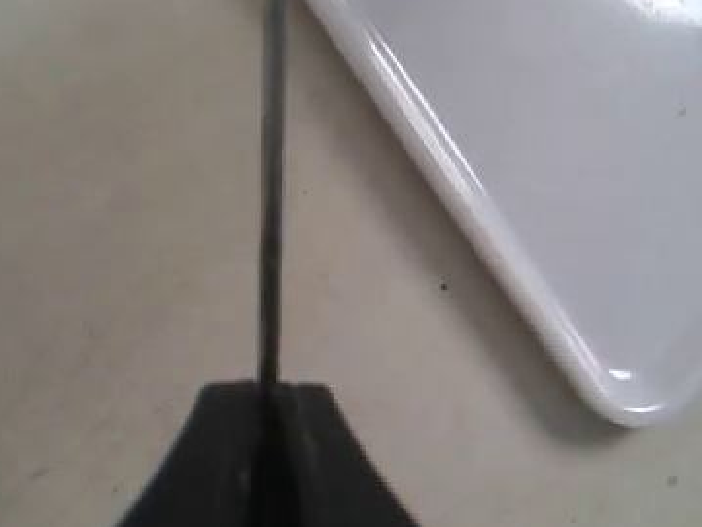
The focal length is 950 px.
The actual distance between the spot at (461, 481) and the spot at (315, 331) is close to 7.1 centimetres.
Between the spot at (362, 498) and the spot at (461, 481), the more distant from the lens is the spot at (461, 481).
Along the camera's viewing axis, the spot at (162, 133) is 27.3 centimetres out.
Along the camera's viewing axis, the spot at (170, 300) is 27.4 centimetres out.
In camera coordinates, the spot at (489, 422) has a depth of 32.3 centimetres.
The camera is separated from the spot at (315, 331) by 29.6 centimetres.
